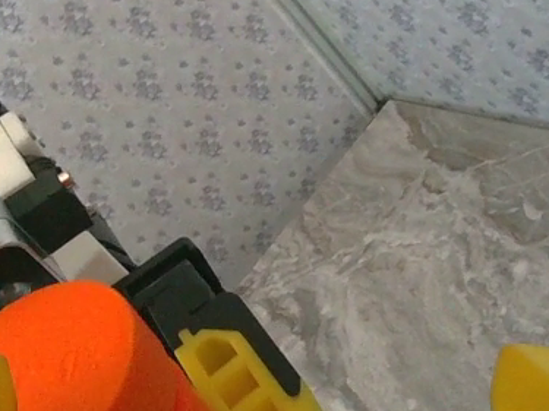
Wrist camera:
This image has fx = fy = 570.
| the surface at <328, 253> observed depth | 79 cm |
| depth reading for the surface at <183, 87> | 82 cm |
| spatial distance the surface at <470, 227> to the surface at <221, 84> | 41 cm |
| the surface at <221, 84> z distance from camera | 85 cm |
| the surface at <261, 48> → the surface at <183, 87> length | 14 cm |
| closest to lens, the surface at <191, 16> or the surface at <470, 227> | the surface at <470, 227> |
